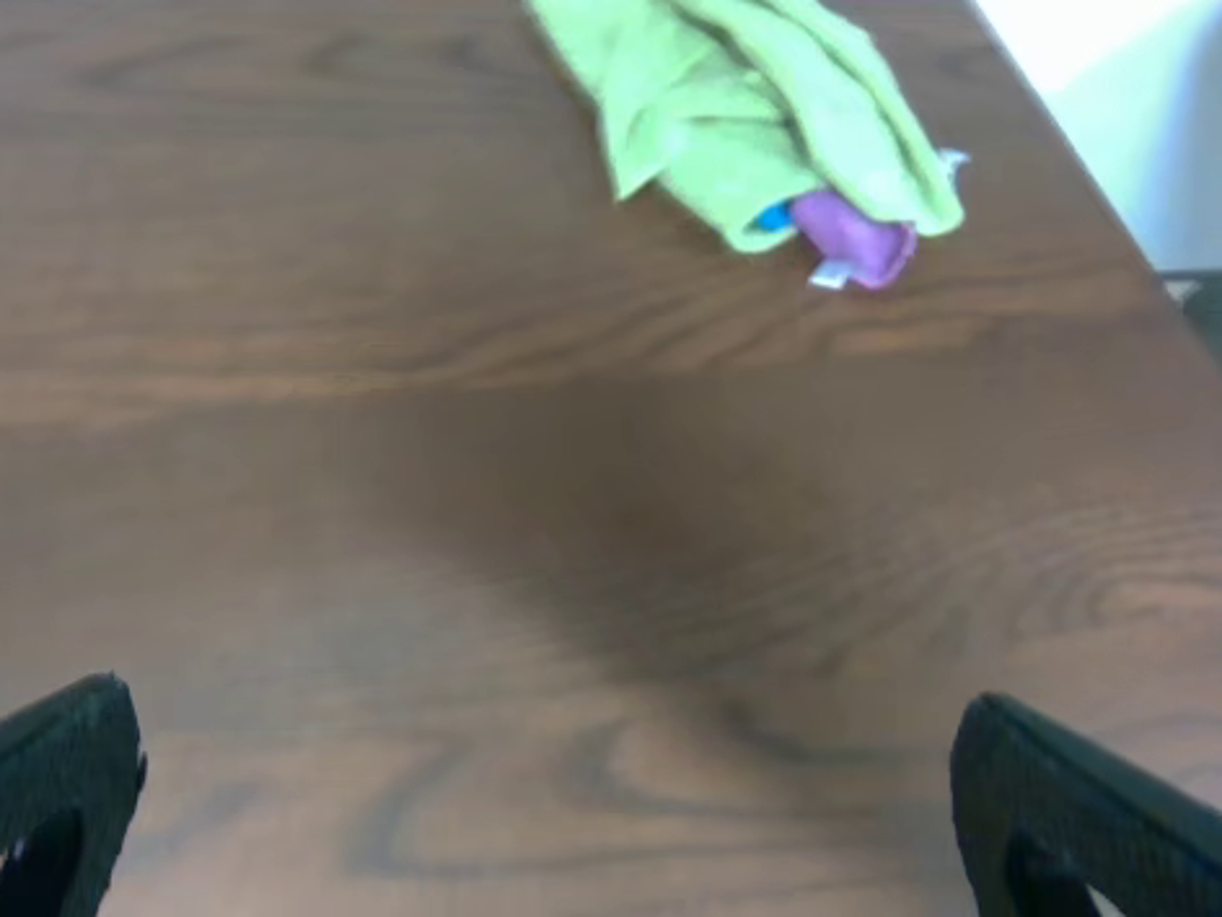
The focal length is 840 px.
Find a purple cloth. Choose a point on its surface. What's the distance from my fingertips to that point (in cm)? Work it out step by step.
Where the fingertips would meet: pixel (537, 755), depth ≈ 9.5 cm
Purple cloth: pixel (860, 242), depth ≈ 49.9 cm
Forward = object depth - fingertip depth = 49.9 - 9.5 = 40.4 cm
Right of the fingertips ≈ 19.2 cm
Down from the fingertips ≈ -15.7 cm
Distance = sqrt(forward^2 + right^2 + down^2) = sqrt(40.4^2 + 19.2^2 + (-15.7)^2) = 47.4 cm
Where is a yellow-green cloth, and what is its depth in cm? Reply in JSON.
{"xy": [739, 86], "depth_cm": 49.4}
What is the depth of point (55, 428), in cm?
39.9
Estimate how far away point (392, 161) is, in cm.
51.3
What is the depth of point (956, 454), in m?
0.474
